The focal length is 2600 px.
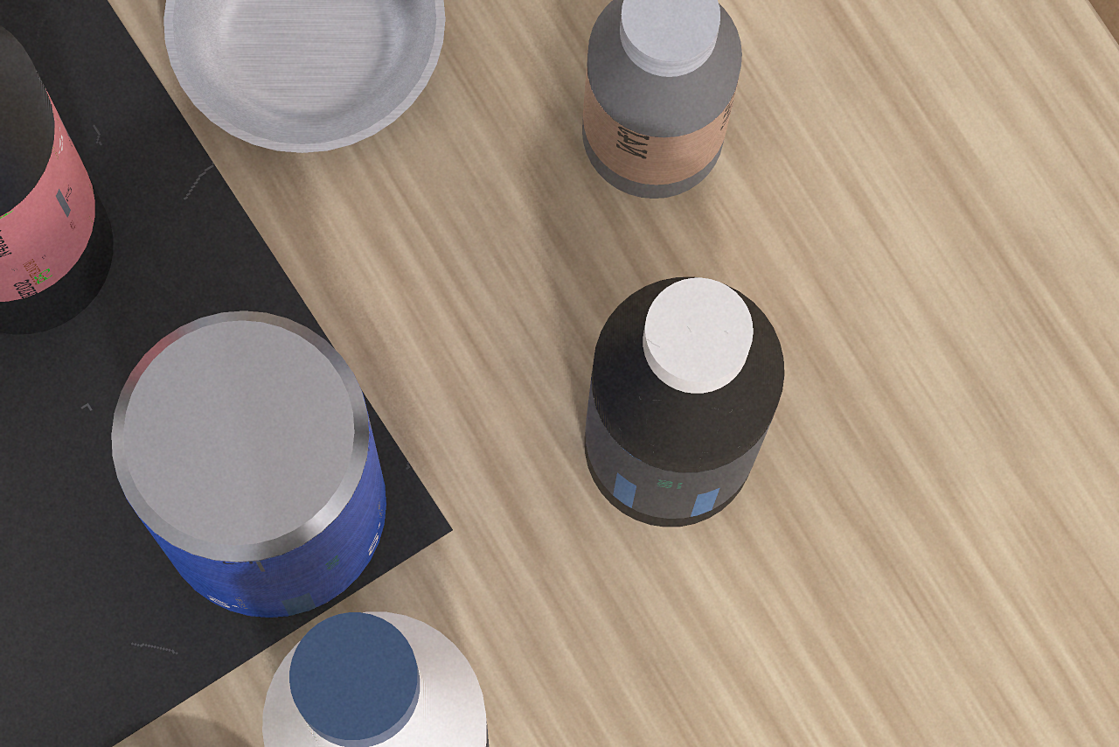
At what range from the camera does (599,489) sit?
2.805 feet

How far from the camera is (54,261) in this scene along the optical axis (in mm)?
812

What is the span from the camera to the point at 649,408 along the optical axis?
0.745 metres

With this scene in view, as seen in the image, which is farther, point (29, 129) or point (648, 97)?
point (648, 97)

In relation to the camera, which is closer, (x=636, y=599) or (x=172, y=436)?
(x=172, y=436)

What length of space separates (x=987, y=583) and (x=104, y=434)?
29.4 centimetres

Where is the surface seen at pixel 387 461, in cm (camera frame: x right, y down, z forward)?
(-5.6, 2.9, 85.6)

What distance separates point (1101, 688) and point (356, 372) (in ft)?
0.867

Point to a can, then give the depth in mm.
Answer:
[252,462], 743 mm

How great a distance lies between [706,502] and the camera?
82.2 centimetres

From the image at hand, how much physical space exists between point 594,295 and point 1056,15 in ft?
0.621

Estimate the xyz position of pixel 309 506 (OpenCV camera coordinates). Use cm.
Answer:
(-7.1, 3.8, 74.0)

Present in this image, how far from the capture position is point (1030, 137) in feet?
2.915

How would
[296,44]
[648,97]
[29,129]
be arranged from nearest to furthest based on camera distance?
[29,129]
[648,97]
[296,44]

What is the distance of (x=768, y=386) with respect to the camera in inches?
29.70

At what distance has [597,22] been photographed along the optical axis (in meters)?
0.817

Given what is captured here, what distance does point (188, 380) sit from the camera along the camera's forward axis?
29.45 inches

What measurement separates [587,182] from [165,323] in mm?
149
